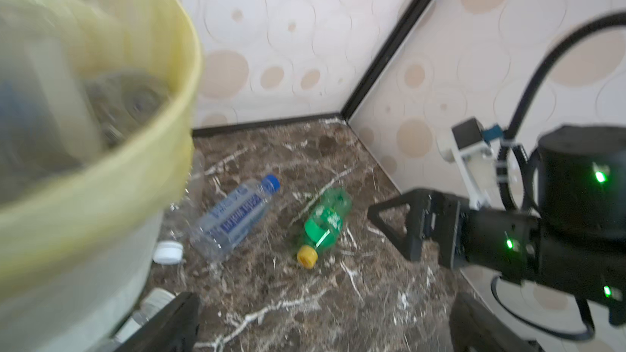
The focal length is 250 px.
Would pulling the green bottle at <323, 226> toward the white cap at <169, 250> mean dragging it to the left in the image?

yes

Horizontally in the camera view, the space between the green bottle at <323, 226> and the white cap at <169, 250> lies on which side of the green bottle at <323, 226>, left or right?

left

